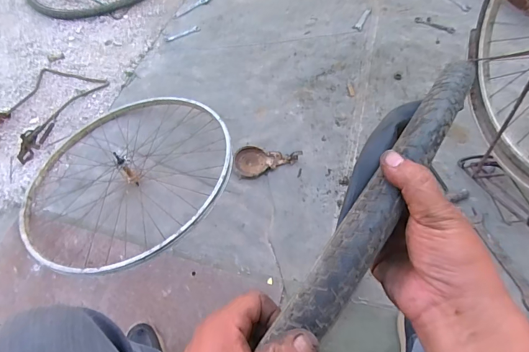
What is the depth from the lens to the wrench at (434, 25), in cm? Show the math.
Edge pixels: (415, 17), (455, 30)
True size across the view ≈ 16.7 cm
Apparent size = √((455 − 415)² + (30 − 17)²) = 42 px
Focal length ≈ 350 px
Distance = focal length × true size / apparent size = 350 × 16.7 / 42 = 139.2 cm
